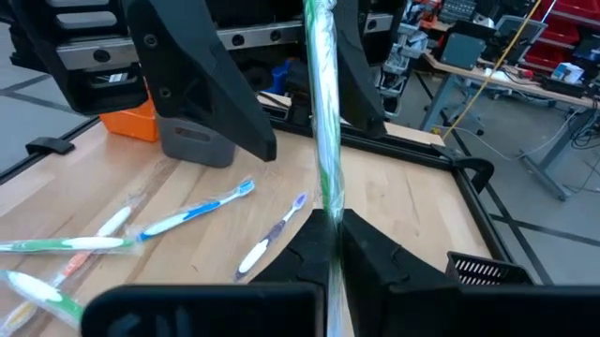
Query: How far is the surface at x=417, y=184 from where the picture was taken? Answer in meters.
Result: 0.613 meters
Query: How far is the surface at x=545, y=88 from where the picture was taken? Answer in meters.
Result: 2.052 meters
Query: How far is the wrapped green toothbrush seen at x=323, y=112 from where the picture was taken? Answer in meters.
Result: 0.102 meters
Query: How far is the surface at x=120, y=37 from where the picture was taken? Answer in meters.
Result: 0.137 meters
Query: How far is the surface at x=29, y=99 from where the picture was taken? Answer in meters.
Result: 2.044 meters
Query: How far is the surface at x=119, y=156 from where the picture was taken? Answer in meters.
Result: 0.496 meters
